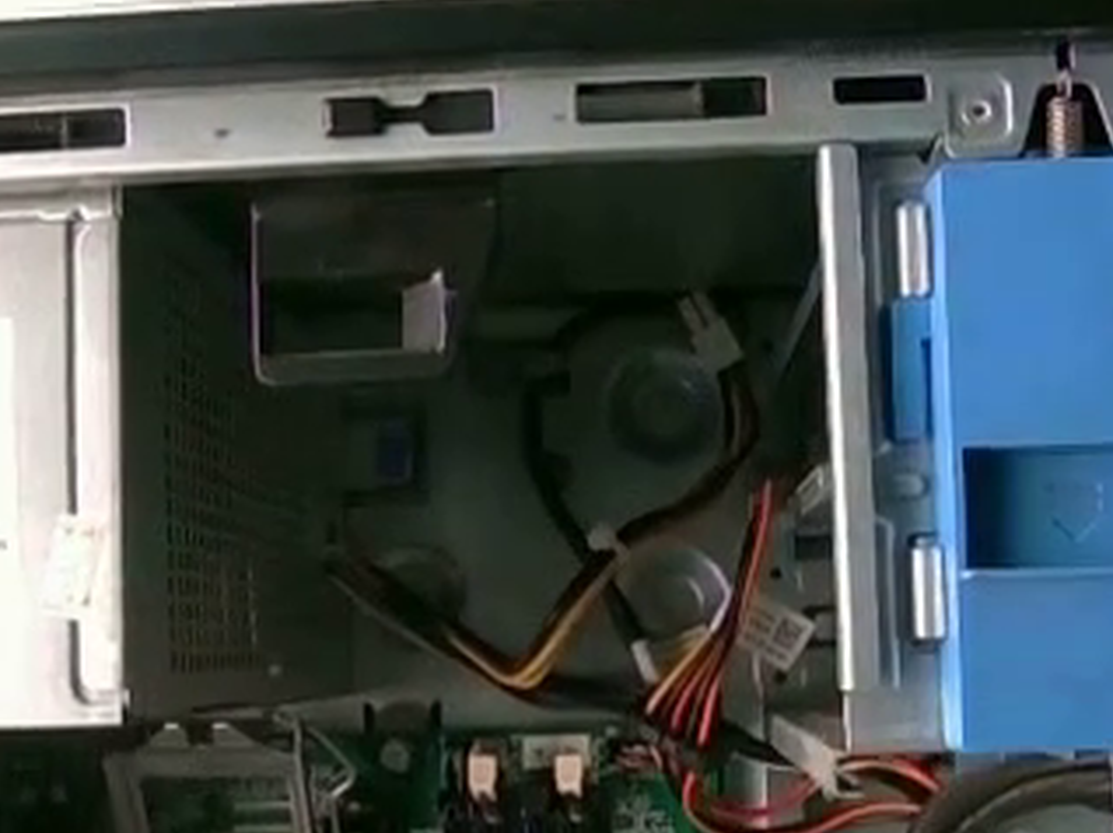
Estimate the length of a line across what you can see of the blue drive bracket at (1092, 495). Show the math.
Physical span ≈ 8.0 cm
Endpoints: (1076, 159), (1104, 746)
Span in the image = √((1104 − 1076)² + (746 − 159)²) = 588 px
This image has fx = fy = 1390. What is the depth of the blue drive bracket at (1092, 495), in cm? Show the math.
Distance = focal length × physical span / span in the image = 1390 × 8.0 / 588 = 18.9 cm
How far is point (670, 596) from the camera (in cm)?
35.5
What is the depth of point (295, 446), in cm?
31.1
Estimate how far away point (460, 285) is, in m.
0.207
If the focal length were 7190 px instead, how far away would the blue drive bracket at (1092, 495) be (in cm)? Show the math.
Distance = focal length × physical span / span in the image = 7190 × 8.0 / 588 = 97.8 cm
